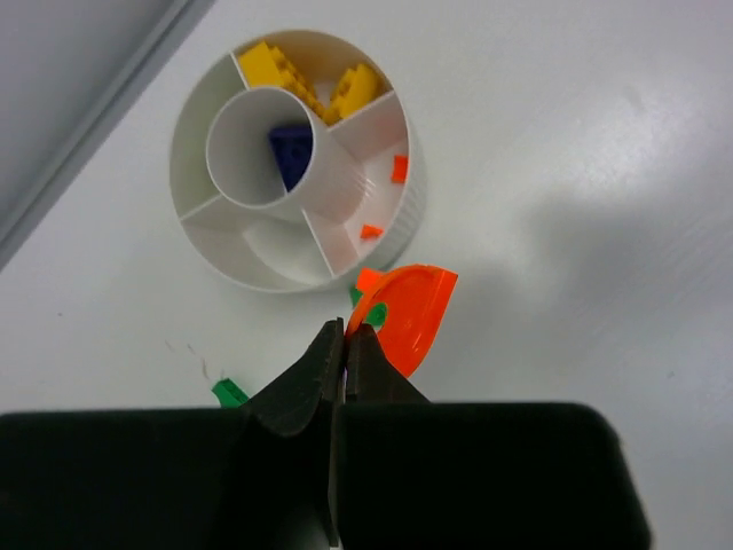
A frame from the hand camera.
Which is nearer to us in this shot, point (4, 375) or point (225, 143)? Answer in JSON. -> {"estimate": "point (225, 143)"}
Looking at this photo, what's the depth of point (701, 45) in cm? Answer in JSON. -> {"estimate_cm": 28.0}
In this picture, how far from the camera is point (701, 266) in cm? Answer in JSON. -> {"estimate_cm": 27.8}
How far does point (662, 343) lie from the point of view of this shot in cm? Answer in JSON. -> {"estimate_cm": 28.3}
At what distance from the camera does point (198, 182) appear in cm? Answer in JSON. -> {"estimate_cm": 28.9}
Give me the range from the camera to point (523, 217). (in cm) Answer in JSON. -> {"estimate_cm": 30.6}
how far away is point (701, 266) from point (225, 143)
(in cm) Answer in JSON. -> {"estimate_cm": 29.7}
